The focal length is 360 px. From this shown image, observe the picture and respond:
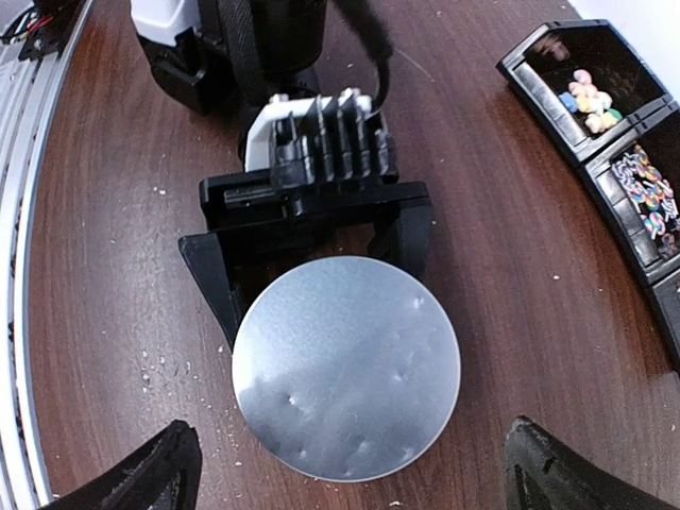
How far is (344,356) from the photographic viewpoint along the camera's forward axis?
121mm

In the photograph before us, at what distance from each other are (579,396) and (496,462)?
88mm

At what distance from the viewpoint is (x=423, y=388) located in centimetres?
12.1

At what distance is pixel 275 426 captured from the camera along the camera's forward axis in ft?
0.364

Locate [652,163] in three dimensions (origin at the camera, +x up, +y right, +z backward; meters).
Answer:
(0.106, 0.362, -0.307)

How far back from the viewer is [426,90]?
0.294 m

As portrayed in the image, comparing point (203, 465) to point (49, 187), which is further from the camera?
point (49, 187)

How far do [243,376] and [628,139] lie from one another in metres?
0.323

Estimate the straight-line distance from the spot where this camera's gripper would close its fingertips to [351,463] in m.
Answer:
0.023

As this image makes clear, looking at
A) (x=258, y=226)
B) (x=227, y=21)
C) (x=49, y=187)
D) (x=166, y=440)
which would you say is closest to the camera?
(x=166, y=440)

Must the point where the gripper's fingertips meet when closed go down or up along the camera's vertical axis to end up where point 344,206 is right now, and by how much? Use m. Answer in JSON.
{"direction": "up", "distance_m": 0.076}

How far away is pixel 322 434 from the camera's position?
0.111 metres

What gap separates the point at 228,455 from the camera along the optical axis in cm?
19.2

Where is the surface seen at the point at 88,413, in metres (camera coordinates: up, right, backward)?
(-0.109, -0.174, -0.184)

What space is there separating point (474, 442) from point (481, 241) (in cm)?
14.5

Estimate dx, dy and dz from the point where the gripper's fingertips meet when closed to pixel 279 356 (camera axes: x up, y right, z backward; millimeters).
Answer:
(19, -24, -26)

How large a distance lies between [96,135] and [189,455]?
27.8 cm

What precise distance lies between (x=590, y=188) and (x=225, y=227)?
289 mm

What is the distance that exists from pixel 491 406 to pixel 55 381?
30.8cm

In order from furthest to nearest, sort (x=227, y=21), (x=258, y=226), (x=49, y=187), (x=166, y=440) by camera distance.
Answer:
1. (x=49, y=187)
2. (x=258, y=226)
3. (x=227, y=21)
4. (x=166, y=440)

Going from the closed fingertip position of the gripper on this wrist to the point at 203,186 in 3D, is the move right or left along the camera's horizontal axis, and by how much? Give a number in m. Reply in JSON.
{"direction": "left", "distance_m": 0.069}

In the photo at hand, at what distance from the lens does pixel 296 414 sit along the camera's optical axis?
11.3 centimetres

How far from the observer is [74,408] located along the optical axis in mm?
183

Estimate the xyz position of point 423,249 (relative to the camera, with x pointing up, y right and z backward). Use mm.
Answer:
(2, 38, -173)

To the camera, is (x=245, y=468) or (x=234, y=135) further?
(x=234, y=135)

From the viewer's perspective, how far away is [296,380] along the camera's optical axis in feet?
0.382

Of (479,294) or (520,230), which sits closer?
(479,294)
